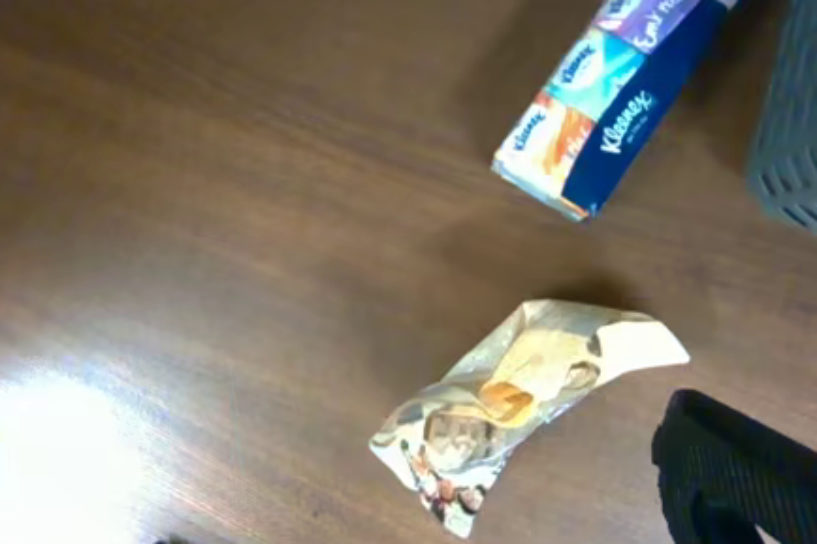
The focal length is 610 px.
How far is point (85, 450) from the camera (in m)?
0.474
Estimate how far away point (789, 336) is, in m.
0.402
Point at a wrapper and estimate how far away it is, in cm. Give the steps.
Position in the image: (565, 345)
Opposite edges: (411, 486), (631, 312)
Span in pixels = sqrt((631 - 411)^2 + (486 - 312)^2) = 280 px
True span: about 17.0 cm
Depth = focal length * true span / span in pixels = 610 * 17.0 / 280 = 37.0 cm
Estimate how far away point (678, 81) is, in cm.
38.0
